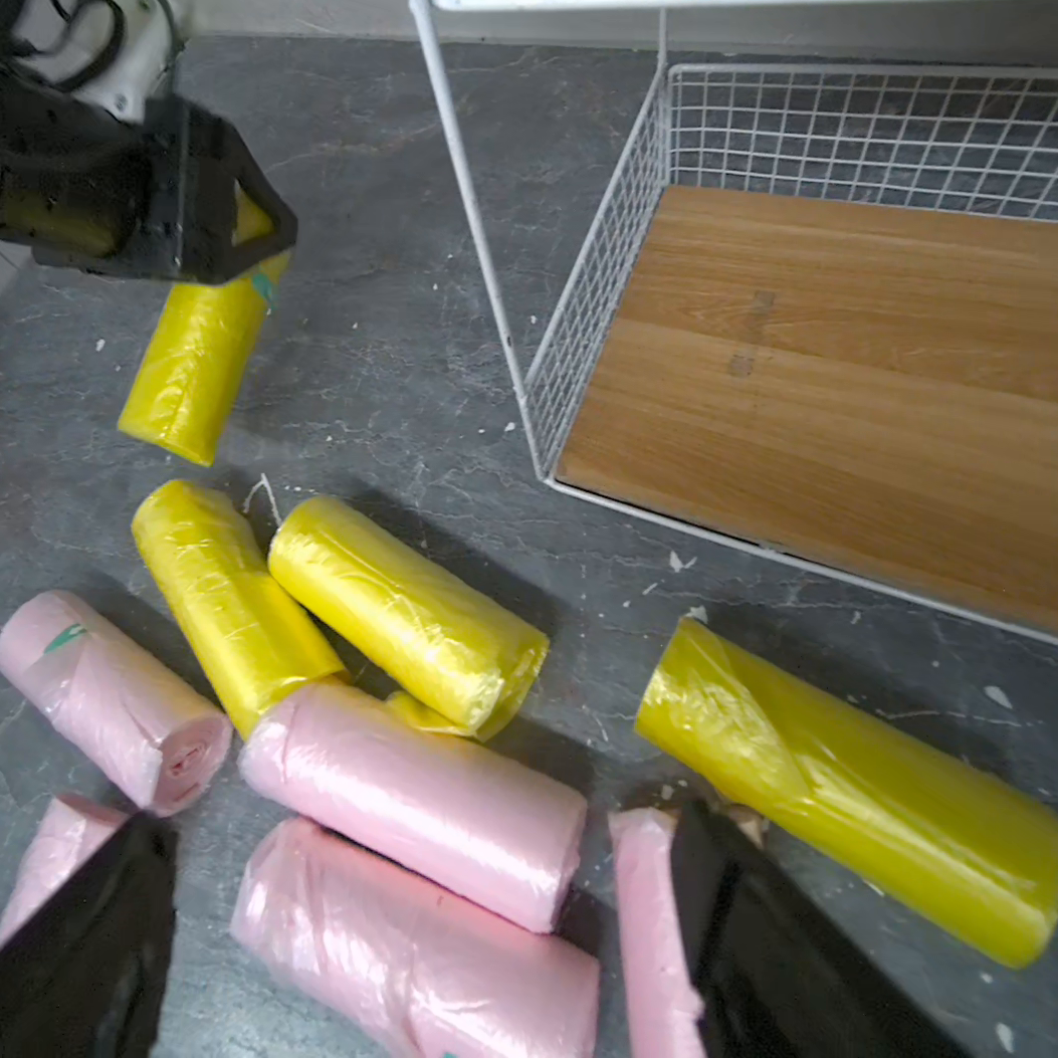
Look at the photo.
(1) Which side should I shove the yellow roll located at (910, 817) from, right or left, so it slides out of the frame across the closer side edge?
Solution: Left
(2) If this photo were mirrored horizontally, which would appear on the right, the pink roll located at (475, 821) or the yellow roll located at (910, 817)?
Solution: The pink roll
